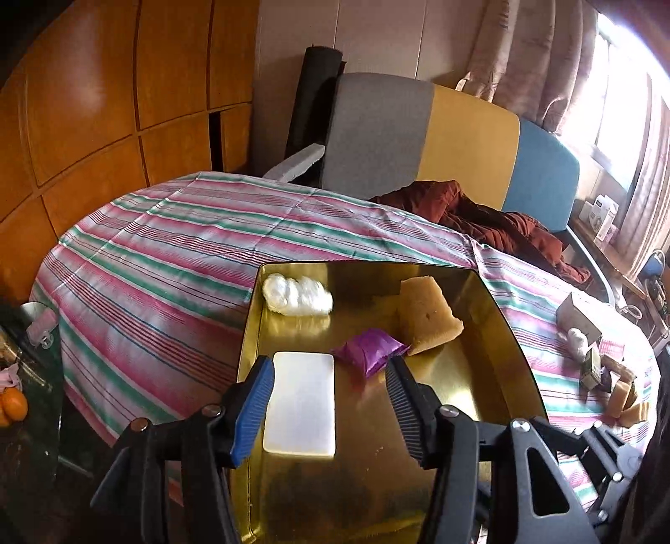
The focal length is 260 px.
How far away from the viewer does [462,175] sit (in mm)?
824

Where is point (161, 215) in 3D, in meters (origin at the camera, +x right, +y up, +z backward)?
(-0.361, 0.167, -0.452)

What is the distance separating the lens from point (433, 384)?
0.25 m

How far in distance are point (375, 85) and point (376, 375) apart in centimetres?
103.0

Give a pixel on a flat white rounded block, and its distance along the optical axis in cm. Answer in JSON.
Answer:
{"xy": [302, 404], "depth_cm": 20.4}

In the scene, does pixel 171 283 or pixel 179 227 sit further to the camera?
pixel 179 227

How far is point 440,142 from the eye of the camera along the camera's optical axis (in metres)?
0.79

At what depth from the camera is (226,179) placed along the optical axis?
1.893 ft

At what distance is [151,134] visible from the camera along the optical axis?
589 mm

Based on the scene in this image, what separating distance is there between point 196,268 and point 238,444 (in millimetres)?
336

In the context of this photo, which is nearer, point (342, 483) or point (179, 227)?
point (342, 483)

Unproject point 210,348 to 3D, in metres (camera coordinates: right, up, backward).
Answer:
(-0.129, -0.061, -0.257)

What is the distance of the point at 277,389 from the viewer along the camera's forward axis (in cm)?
21.2

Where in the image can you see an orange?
(13, 404)

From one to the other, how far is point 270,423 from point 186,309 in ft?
0.62

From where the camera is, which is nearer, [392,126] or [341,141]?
[392,126]

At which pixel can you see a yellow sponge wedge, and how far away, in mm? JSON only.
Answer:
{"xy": [425, 316], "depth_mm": 250}

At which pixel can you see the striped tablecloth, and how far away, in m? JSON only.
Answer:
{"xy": [168, 251], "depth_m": 0.369}

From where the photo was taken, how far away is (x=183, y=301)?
0.30 meters

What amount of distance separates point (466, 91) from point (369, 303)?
1.17 m

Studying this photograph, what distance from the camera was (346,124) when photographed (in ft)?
2.81
